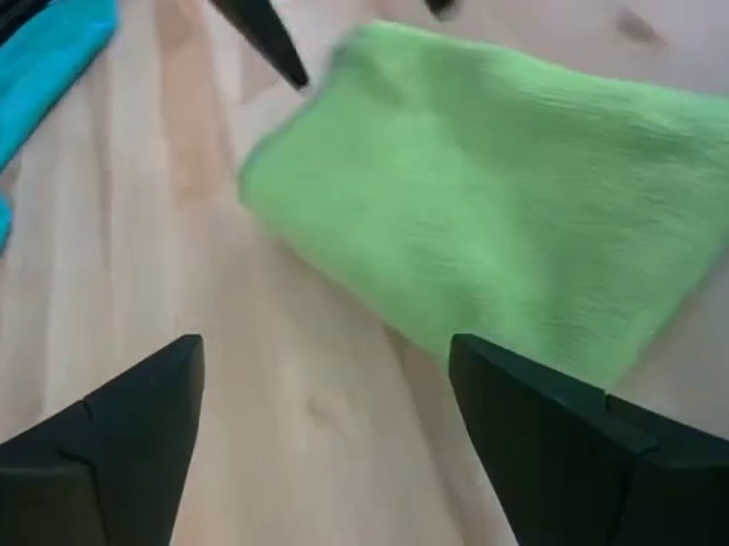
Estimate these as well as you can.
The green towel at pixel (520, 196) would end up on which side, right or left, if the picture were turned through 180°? left
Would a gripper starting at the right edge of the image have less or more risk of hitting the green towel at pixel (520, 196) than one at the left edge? more
